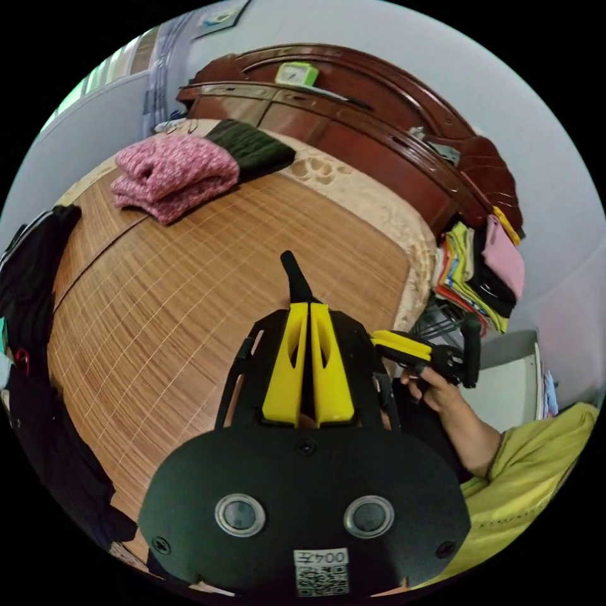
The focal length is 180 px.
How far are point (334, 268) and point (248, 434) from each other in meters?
0.425

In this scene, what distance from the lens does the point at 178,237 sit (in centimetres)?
35.0

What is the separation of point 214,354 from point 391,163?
0.844 m

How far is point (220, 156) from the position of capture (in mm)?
326

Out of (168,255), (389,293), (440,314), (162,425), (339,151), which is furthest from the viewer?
(440,314)

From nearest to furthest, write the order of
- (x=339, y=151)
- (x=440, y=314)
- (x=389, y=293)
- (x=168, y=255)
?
1. (x=168, y=255)
2. (x=389, y=293)
3. (x=339, y=151)
4. (x=440, y=314)

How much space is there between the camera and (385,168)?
53.2 centimetres

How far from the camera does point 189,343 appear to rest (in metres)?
0.279

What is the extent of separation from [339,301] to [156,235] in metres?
0.484

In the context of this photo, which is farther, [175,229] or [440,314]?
[440,314]

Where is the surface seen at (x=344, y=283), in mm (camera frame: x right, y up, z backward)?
(99, 62, -429)

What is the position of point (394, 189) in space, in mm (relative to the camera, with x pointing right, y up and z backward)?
(364, 478, -571)

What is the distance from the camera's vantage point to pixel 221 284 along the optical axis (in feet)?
1.117

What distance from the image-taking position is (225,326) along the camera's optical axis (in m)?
0.312

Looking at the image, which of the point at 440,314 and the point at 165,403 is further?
the point at 440,314

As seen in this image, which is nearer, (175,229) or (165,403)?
(165,403)

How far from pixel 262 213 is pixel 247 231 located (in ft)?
0.289

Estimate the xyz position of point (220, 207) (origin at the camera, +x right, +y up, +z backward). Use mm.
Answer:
(-236, 282, -423)

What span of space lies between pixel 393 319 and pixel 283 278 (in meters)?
0.294

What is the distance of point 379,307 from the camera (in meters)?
0.429

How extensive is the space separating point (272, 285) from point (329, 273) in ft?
0.470

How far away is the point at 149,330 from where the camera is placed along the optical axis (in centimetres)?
26.0

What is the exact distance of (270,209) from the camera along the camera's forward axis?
46.9cm
